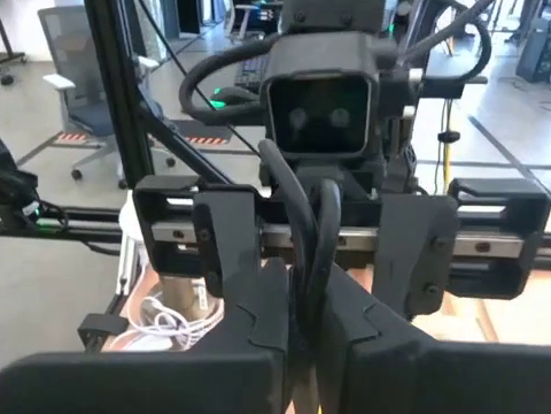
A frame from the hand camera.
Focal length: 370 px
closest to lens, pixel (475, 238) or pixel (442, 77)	pixel (475, 238)
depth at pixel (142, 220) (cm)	18
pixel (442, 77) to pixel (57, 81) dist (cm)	207
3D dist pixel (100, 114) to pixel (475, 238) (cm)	255
